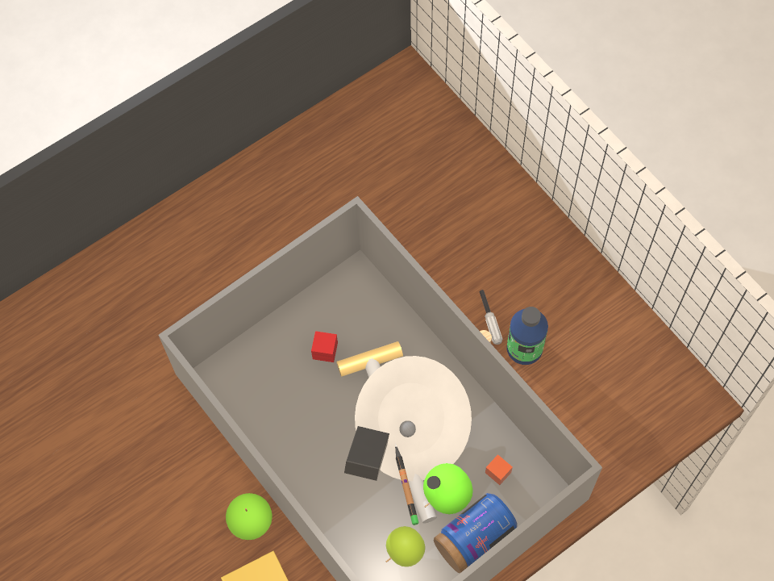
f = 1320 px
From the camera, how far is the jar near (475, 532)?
~6.7 feet
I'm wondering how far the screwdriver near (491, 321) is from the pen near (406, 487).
~1.1 feet
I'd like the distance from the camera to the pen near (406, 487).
~6.9 feet
